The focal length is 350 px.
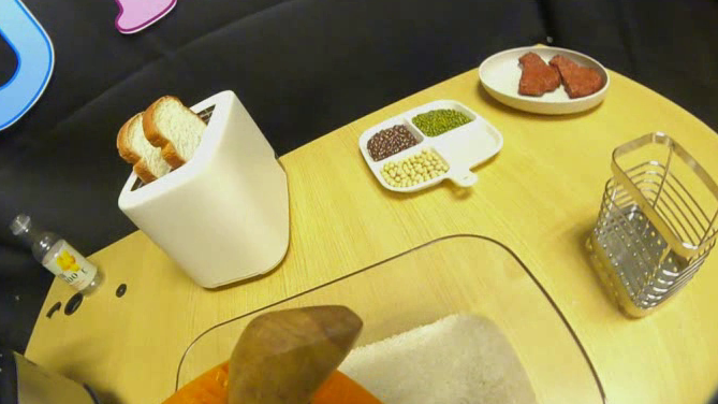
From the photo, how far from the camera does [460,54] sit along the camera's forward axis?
66.4cm

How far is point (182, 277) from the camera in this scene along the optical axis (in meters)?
0.405

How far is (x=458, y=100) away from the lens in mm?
504

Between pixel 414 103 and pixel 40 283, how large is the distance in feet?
3.472

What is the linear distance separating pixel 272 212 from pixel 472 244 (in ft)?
0.676

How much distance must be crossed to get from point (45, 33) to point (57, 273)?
18.10 inches

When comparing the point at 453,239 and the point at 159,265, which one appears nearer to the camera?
the point at 453,239

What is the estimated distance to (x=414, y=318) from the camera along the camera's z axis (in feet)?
0.889

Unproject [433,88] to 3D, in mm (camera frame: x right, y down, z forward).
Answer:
(137, -215, 555)

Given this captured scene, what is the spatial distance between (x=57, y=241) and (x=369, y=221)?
1.537ft

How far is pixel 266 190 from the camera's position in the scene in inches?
14.36

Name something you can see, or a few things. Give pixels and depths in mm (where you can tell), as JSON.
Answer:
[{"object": "brown wooden spoon", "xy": [283, 371], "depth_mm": 83}, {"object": "wire-mesh metal chopstick holder", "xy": [655, 227]}]

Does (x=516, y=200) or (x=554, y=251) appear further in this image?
(x=516, y=200)

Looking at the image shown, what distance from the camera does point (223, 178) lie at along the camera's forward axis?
0.277 meters

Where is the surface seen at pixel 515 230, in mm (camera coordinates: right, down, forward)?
(152, 28, 303)

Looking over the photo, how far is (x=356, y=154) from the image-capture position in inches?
19.30

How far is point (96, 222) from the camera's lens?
0.535 metres

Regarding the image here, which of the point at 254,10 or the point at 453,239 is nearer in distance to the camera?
the point at 453,239
